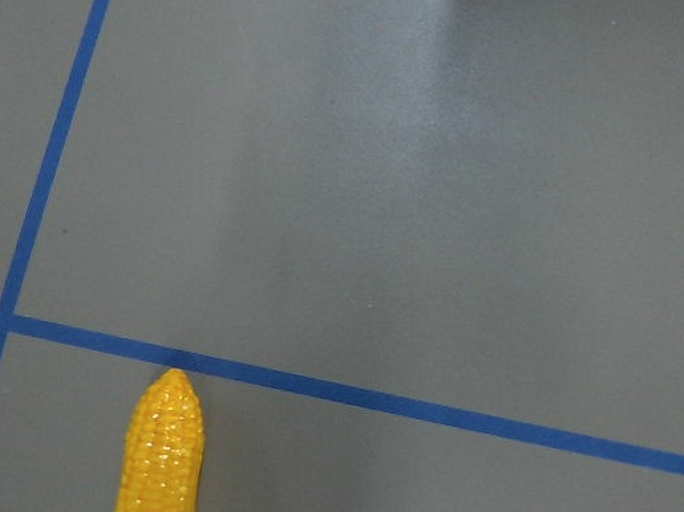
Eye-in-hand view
The camera's distance to point (646,124) comes out to 0.356m.
The distance from the camera to point (607,28) is 0.366m.
The distance between the lens and point (225,341) is 0.341m.
Measured in 3D, the distance from point (225,373) to point (296,259) is 0.074m.
The camera's distance to point (306,84) comes out to 0.364m.
The camera's distance to point (290,24) comes out to 0.370m.
Point (296,259) appears at a camera distance of 0.347m.
